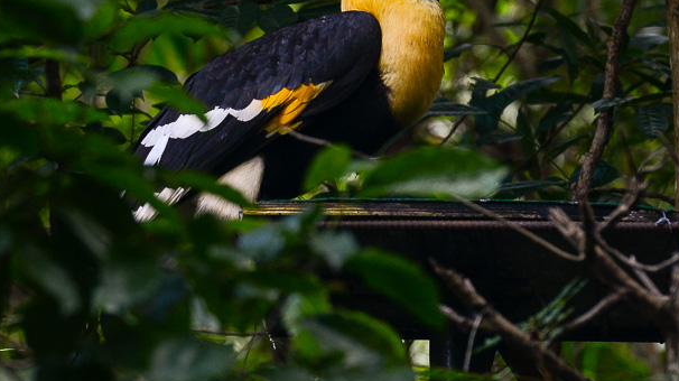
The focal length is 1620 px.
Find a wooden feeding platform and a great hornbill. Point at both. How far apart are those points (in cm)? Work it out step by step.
Wooden feeding platform: at (503, 257), depth ≈ 195.5 cm
Great hornbill: at (351, 45), depth ≈ 238.6 cm
Gap across the image ≈ 34.3 cm
Depth gap = 238.6 - 195.5 = 43.1 cm
Straight-line distance = sqrt(gap across the image^2 + depth gap^2) = sqrt(34.3^2 + 43.1^2) = 55.1 cm
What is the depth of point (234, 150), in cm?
238.9
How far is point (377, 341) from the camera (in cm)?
147.6
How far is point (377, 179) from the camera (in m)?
1.515
